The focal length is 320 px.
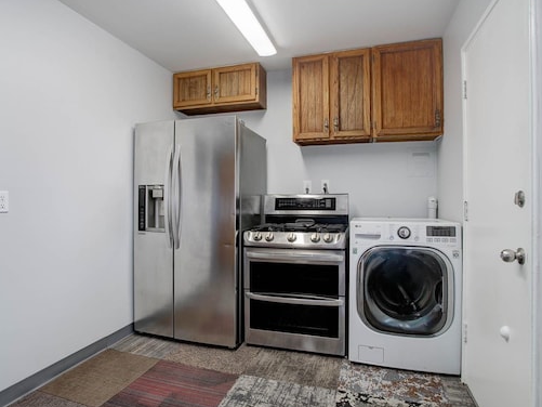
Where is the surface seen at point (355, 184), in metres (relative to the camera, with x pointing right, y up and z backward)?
(0.86, 0.20, -3.30)

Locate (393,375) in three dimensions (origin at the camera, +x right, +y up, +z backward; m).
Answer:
(0.85, -1.20, -2.27)

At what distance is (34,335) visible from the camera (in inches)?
76.1

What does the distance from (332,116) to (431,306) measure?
69.5 inches

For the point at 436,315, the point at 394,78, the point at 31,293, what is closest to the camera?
the point at 31,293

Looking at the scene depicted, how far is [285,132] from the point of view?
11.3 ft

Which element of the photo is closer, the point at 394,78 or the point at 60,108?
the point at 60,108

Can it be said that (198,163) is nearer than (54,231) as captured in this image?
No

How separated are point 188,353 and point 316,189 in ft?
6.47

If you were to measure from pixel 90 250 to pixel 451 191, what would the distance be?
286cm

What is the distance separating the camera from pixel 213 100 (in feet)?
10.8

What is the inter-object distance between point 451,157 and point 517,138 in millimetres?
1216

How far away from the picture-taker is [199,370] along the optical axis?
2251 millimetres

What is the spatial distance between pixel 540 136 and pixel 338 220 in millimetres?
2021

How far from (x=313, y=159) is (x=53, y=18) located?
250 centimetres

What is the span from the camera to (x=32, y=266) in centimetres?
193

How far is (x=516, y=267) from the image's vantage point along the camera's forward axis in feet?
4.55

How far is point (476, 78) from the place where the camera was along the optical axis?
191cm

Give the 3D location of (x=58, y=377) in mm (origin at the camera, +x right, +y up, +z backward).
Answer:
(-1457, -1192, -2081)

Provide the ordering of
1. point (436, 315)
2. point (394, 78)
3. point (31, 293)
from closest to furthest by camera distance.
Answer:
point (31, 293)
point (436, 315)
point (394, 78)

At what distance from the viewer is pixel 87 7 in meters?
2.21

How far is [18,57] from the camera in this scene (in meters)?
1.86

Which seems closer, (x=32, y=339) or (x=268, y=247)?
(x=32, y=339)
